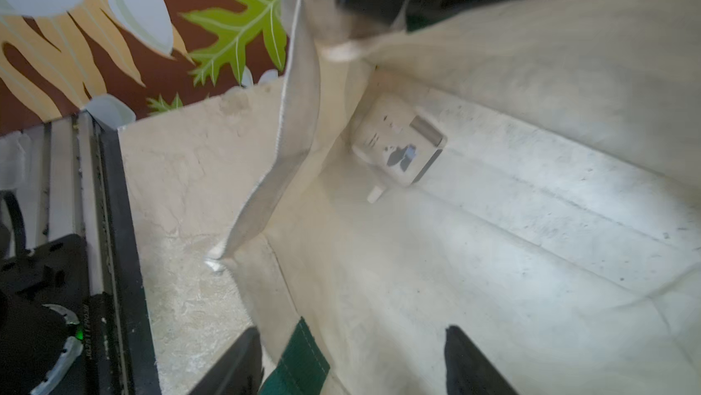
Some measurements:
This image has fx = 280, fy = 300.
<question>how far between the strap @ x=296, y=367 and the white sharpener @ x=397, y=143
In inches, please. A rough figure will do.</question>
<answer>~8 inches</answer>
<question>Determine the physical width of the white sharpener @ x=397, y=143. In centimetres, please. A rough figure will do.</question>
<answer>Around 8 centimetres across.</answer>
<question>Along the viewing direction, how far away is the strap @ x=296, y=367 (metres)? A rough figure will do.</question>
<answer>About 0.16 metres from the camera.</answer>
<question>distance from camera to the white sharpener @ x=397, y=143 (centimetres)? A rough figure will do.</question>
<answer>Maybe 28 centimetres.</answer>
